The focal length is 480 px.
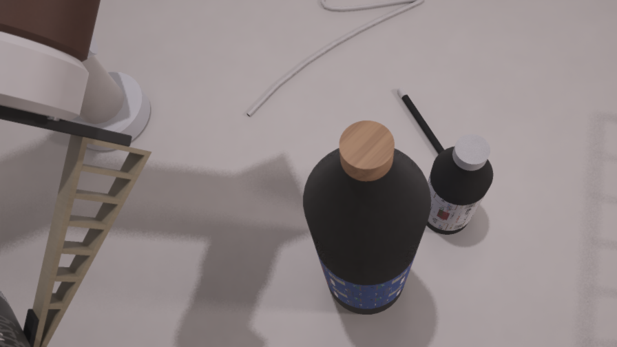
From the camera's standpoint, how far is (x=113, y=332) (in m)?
0.542

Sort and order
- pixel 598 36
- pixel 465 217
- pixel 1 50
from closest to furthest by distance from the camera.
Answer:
pixel 1 50 < pixel 465 217 < pixel 598 36

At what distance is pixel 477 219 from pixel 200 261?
328mm

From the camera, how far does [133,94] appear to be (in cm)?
63.7

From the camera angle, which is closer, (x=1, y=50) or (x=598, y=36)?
(x=1, y=50)

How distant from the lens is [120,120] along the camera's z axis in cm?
62.2

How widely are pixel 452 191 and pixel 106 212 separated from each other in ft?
1.020

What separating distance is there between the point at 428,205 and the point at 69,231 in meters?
0.477

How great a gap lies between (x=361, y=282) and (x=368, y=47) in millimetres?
401

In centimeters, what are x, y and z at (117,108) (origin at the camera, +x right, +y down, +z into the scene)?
(-25.0, -8.5, 62.3)

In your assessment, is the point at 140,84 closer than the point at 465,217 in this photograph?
No

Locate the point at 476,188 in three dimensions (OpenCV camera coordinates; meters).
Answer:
(0.156, 0.014, 0.442)

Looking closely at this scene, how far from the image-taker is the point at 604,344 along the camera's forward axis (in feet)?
1.589

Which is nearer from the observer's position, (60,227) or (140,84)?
(60,227)

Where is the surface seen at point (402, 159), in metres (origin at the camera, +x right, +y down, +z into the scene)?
(0.060, -0.009, 0.303)

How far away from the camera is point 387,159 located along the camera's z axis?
0.254 metres

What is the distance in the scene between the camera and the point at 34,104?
0.203m

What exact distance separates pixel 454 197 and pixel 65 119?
34.3 centimetres

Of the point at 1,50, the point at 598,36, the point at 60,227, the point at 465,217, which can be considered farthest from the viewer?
the point at 598,36

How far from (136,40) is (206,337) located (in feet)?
1.495

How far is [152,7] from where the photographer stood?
75.0 centimetres

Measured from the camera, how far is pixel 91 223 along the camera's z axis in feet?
0.793

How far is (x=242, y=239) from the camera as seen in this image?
1.878 feet
